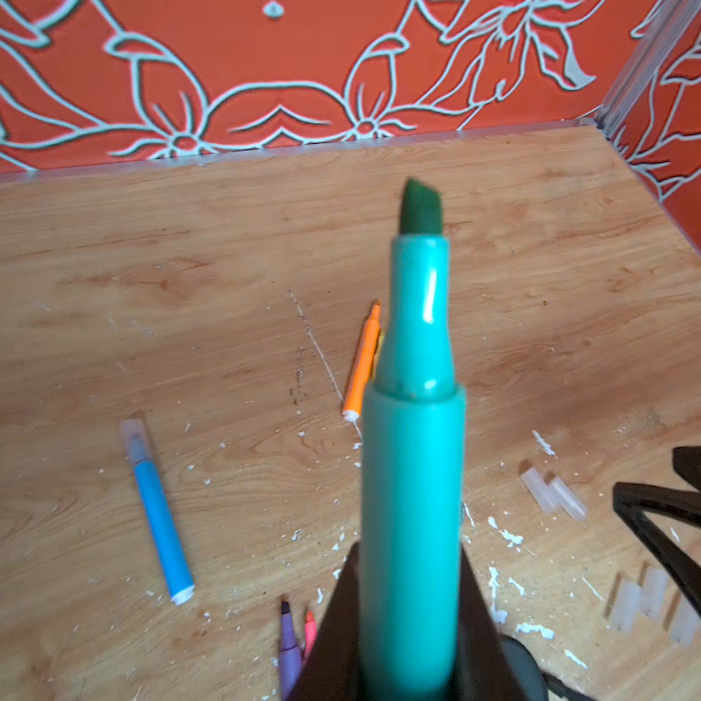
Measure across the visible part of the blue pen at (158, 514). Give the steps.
True size ~ 13.5 cm
Opposite edges: (129, 419), (185, 601)
Size in the image = sqrt((185 - 129)**2 + (601 - 419)**2) = 190 px
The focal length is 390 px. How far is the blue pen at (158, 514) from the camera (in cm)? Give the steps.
Distance = focal length * true size / size in the image = 390 * 13.5 / 190 = 27.7 cm
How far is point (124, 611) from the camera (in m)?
0.268
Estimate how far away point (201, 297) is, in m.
0.387
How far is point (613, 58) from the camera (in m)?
0.622
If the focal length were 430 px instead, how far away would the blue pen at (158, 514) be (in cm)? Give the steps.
Distance = focal length * true size / size in the image = 430 * 13.5 / 190 = 30.6 cm
